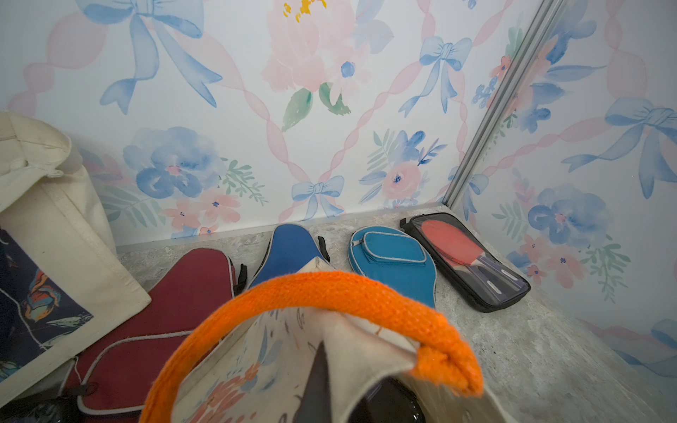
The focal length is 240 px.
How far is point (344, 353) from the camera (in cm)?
8.0
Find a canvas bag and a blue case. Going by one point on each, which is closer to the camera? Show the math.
Canvas bag: pixel (55, 234), depth ≈ 27.5 cm
Blue case: pixel (389, 257), depth ≈ 50.5 cm
Depths: 27.5 < 50.5
Closer: canvas bag
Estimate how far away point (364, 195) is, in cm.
67.9
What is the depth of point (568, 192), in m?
0.57
